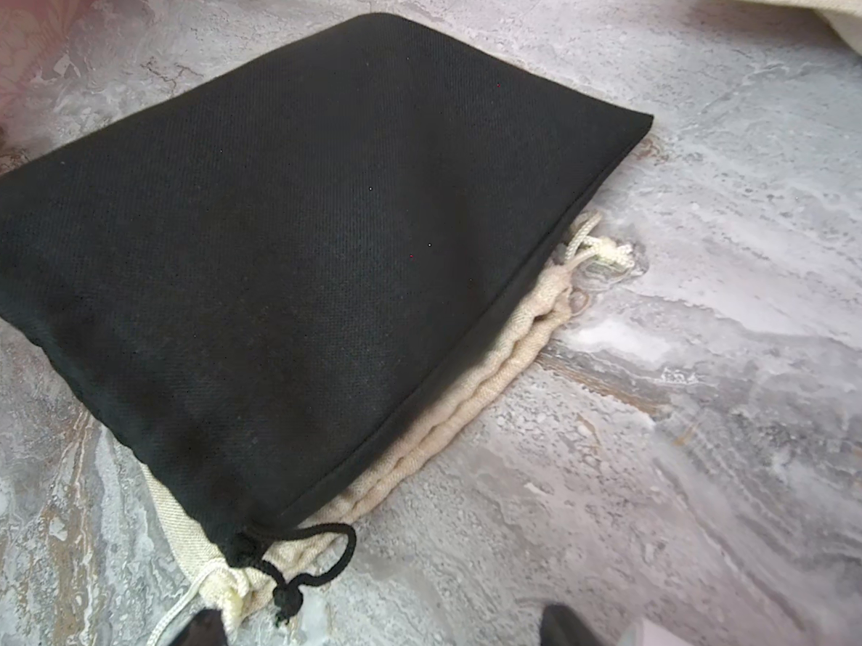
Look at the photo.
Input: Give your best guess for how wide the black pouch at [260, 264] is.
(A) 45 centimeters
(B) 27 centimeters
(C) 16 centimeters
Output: C
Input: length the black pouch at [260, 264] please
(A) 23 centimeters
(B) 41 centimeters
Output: A
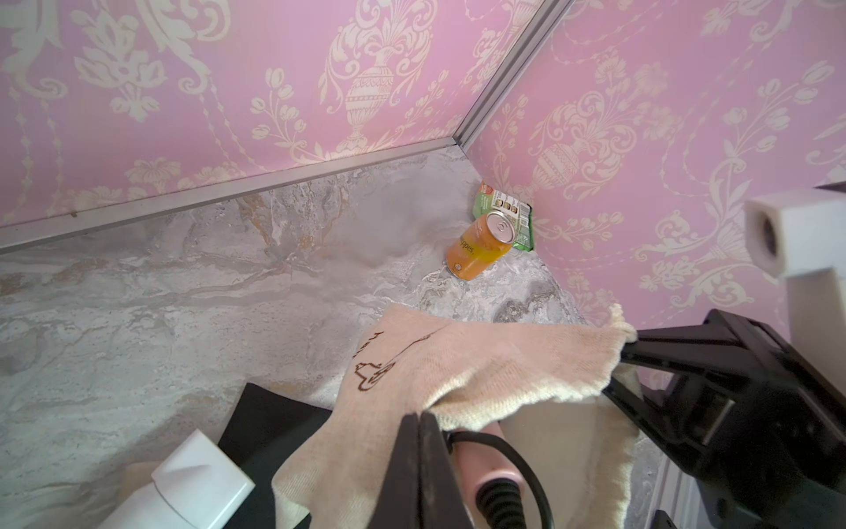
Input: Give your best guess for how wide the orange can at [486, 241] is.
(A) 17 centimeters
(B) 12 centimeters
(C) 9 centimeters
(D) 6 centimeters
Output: D
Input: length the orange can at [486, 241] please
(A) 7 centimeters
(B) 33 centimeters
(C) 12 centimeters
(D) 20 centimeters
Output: C
